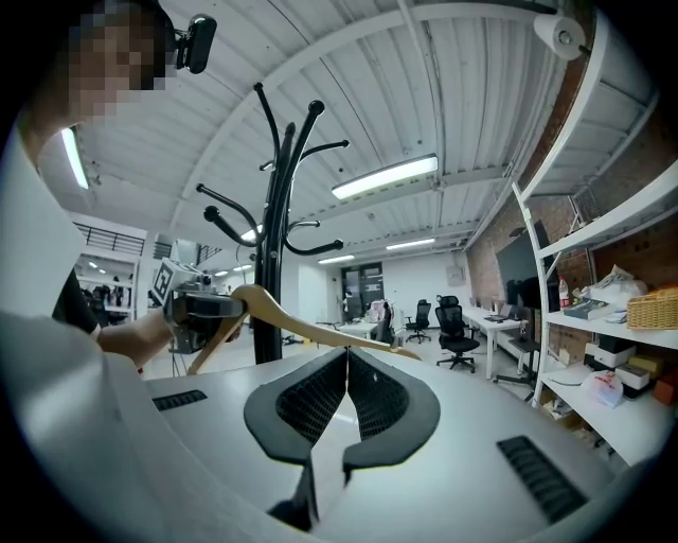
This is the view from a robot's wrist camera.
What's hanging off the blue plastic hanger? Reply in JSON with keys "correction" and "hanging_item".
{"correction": "the hanger is light brown and looks wooden, not blue plastic", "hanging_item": null}
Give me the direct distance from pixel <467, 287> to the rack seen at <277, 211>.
approx. 5.48 m
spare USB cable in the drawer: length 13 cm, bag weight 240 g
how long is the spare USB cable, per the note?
13 cm
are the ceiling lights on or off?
switched on
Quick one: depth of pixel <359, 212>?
approx. 2.82 m
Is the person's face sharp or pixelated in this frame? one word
Pixelated
